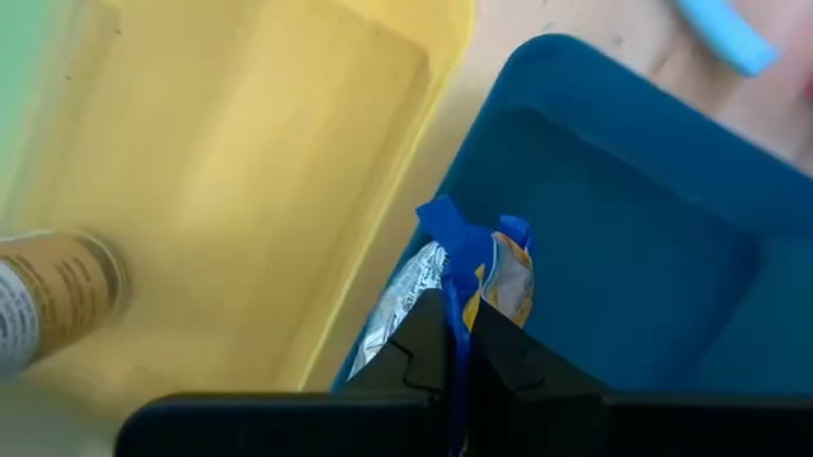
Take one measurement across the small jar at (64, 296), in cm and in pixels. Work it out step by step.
Physical span ≈ 5.5 cm
Endpoints: (64, 231), (64, 347)
Span in the image = 347 - 231 = 116 px
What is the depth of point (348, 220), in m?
0.212
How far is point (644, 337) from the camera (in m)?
0.219
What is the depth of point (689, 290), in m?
0.214
